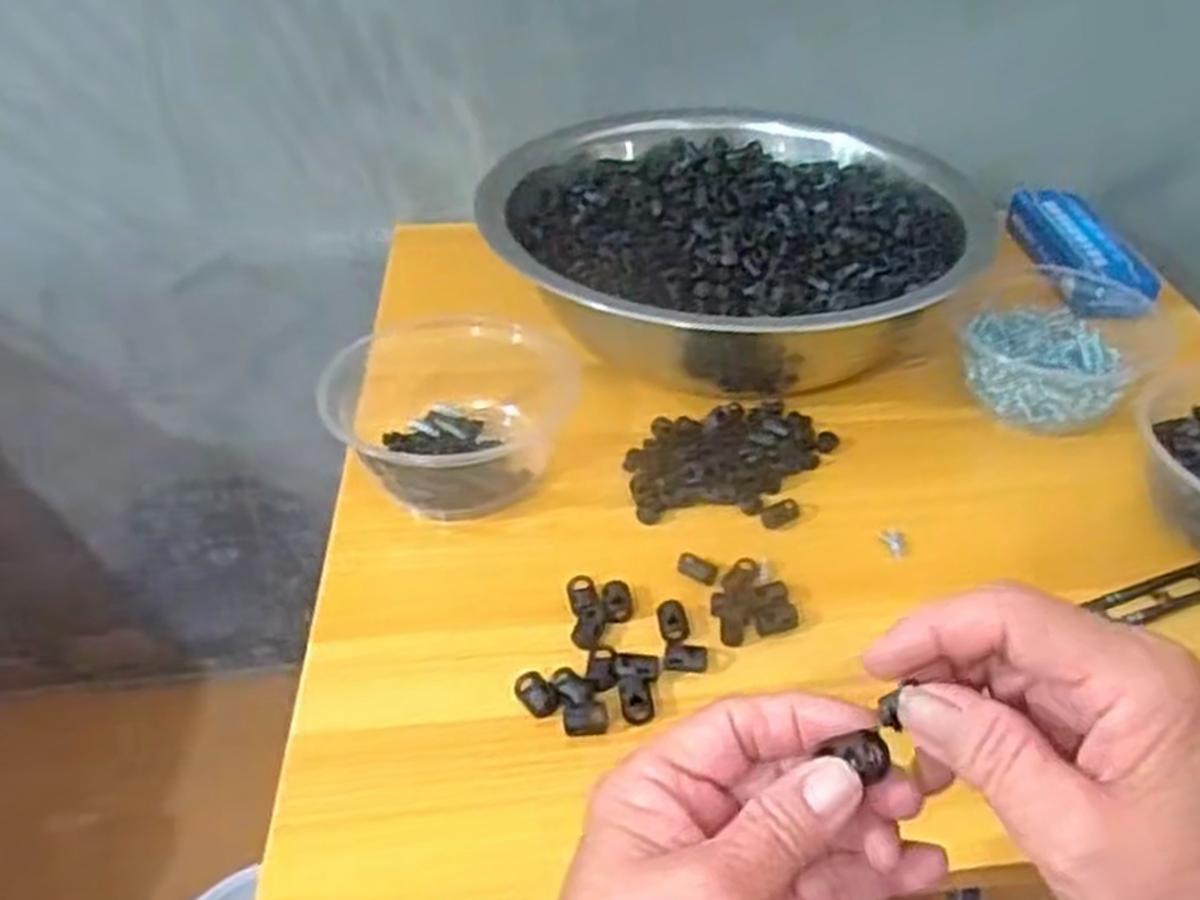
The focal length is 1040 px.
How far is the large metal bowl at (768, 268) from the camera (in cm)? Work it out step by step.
Endpoints: (476, 226), (998, 226)
Actual size ≈ 35.6 cm
Size in pixels = 998 - 476 = 522 px
Distance from the camera = focal length · actual size / size in pixels = 1040 · 35.6 / 522 = 70.9 cm
